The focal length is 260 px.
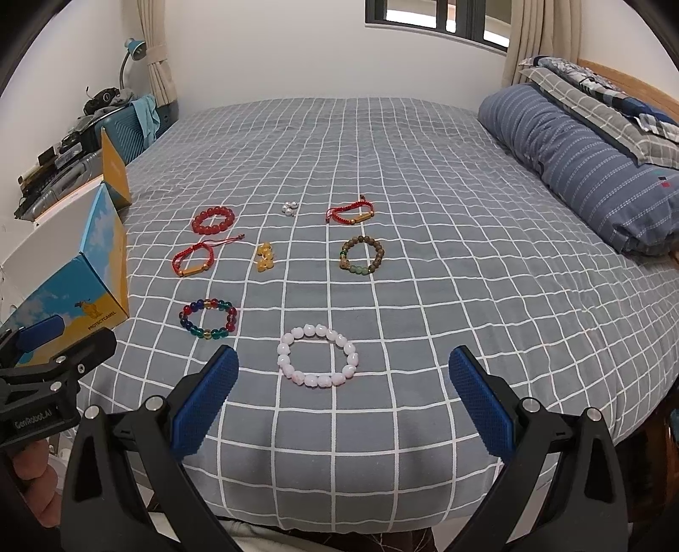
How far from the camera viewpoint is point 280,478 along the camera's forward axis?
15.3 cm

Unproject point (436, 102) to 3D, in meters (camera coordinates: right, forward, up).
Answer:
(0.420, 0.970, 0.809)

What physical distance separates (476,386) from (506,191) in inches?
23.42

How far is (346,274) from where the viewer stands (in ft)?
0.99

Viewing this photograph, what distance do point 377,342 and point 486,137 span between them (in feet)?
3.24

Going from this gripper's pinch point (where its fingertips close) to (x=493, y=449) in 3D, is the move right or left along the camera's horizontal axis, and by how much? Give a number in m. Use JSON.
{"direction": "right", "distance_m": 0.046}

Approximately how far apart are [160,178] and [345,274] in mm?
648

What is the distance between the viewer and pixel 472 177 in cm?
55.5

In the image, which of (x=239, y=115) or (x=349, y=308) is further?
(x=239, y=115)

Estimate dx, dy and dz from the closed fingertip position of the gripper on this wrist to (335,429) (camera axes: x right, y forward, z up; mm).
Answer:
(-10, 52, -84)

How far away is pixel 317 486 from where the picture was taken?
5.94 inches

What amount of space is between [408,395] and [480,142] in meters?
0.95

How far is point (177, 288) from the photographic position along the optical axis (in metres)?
0.28

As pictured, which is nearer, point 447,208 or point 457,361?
point 457,361

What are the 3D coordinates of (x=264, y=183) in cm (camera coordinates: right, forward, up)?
(-16.6, 48.8, 18.9)

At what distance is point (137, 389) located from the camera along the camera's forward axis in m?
0.18

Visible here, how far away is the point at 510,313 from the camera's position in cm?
26.6

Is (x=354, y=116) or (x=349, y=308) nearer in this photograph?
(x=349, y=308)

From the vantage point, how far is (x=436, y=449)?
166 millimetres

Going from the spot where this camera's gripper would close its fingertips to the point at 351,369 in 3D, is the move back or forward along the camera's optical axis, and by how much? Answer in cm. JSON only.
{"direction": "forward", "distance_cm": 8.5}

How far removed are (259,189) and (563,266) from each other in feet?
1.87

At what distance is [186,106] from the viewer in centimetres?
94.6

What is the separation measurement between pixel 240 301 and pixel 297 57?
1.16m

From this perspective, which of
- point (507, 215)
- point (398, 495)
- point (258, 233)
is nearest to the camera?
point (398, 495)

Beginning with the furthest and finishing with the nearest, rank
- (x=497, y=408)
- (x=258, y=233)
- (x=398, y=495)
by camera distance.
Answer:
(x=258, y=233)
(x=398, y=495)
(x=497, y=408)

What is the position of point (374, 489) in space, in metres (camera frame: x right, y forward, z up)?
(0.021, 0.149, -0.161)

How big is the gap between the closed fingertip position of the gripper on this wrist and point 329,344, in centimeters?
11.8
